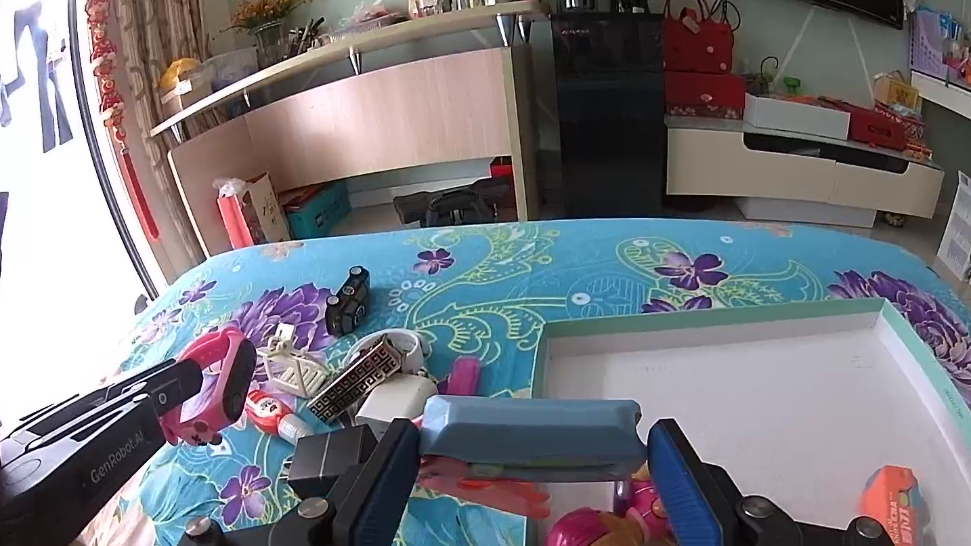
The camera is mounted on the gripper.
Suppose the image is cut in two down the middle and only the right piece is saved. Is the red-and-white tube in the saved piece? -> no
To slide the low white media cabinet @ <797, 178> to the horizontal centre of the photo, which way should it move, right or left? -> left
